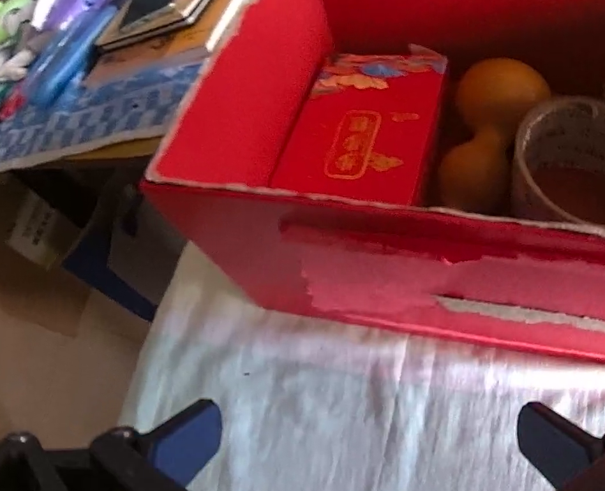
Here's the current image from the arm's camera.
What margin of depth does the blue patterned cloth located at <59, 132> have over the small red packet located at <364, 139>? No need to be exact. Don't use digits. Twenty-two centimetres.
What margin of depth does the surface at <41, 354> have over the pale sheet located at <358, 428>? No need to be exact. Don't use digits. One hundred eight centimetres.
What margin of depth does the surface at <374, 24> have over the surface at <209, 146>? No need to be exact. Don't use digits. Eight centimetres.
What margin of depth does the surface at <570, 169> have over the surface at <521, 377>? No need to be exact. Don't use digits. Four centimetres.
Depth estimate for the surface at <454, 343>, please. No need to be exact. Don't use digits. Twenty-three centimetres.
